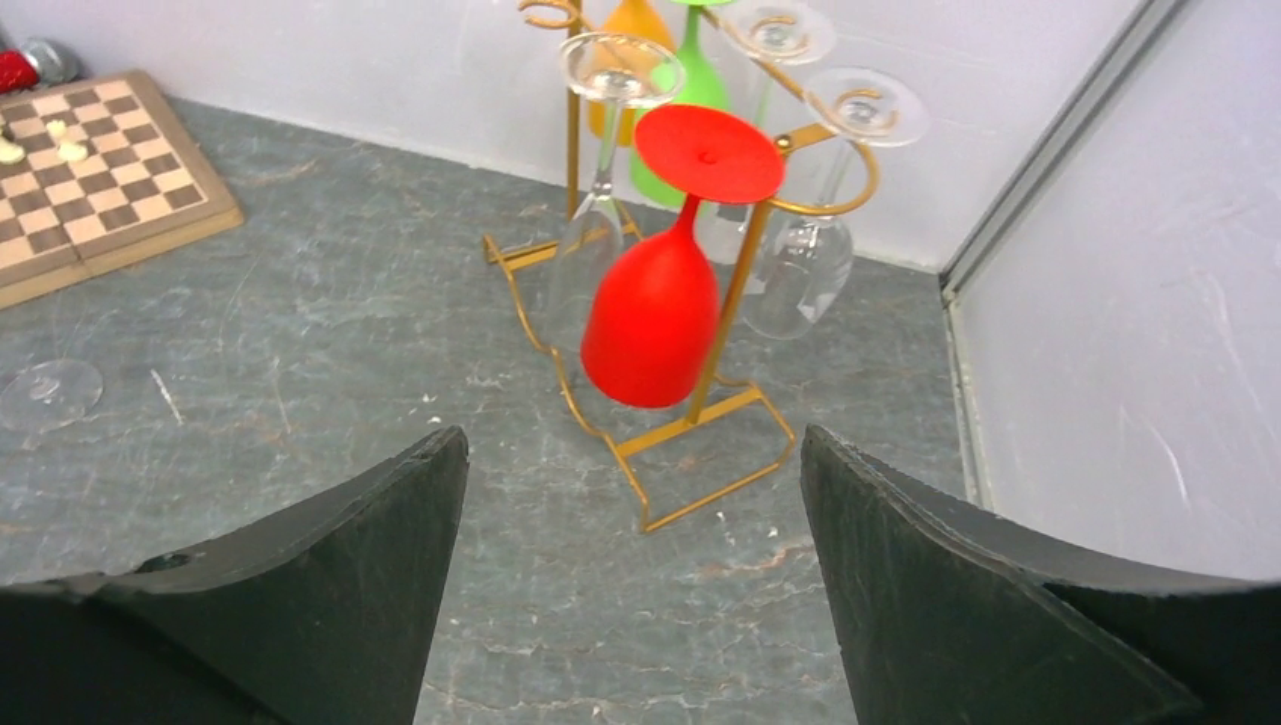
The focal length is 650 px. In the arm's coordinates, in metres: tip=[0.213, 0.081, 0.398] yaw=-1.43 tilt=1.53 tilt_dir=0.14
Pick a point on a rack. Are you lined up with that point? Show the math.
Rack: at (789, 142)
Spot straight below the gripper: (569, 717)
Error right in the image ≈ 0.086 m
Error up in the image ≈ 0.215 m
Image right, in the arm's axes = (cos(yaw), sin(yaw)) = (cos(-1.43), sin(-1.43)) = (0.140, -0.990)
Image up, in the arm's axes = (-sin(yaw), cos(yaw)) = (0.990, 0.140)
Move = error right * image right + error up * image up = 0.086 * (0.140, -0.990) + 0.215 * (0.990, 0.140) = (0.225, -0.055) m
New position = tip + move = (0.213, 0.081) + (0.225, -0.055) = (0.438, 0.026) m
Distance to move = sqrt(0.225^2 + (-0.055)^2) = 0.232 m
Lined up (within 0.02 m)? 0.232 >= 0.02, so no
